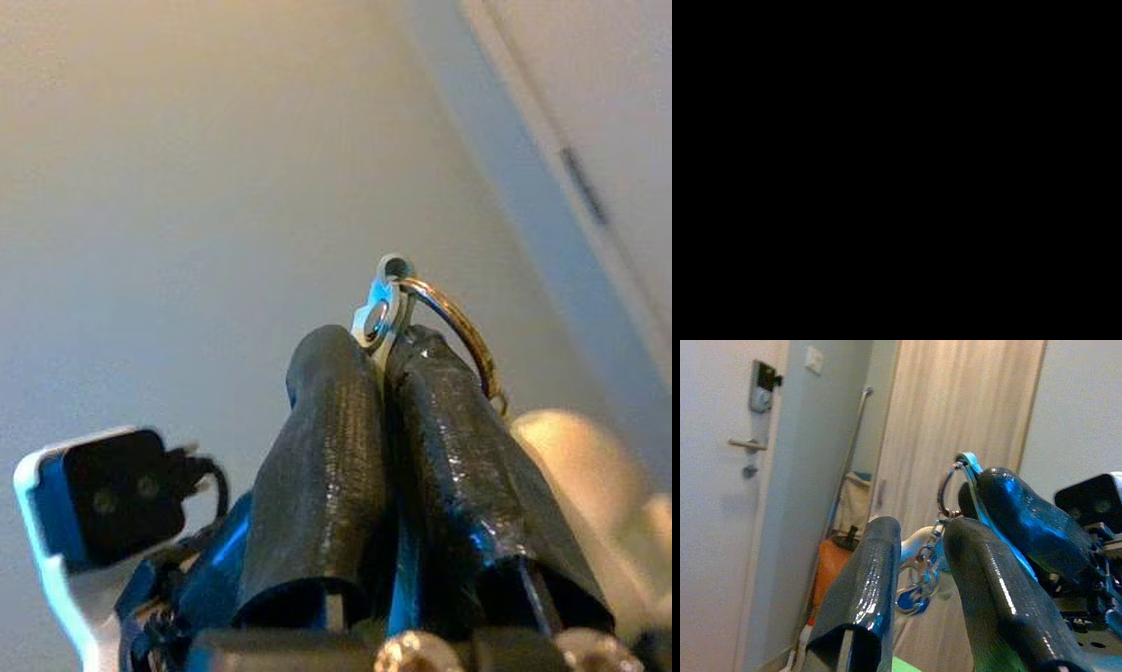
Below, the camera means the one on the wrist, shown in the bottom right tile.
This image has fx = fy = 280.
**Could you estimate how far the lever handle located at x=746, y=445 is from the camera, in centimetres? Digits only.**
100.4

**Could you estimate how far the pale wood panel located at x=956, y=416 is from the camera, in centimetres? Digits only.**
97.0

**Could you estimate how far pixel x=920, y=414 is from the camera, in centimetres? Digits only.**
103.4

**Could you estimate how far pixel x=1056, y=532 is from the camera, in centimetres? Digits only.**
11.9

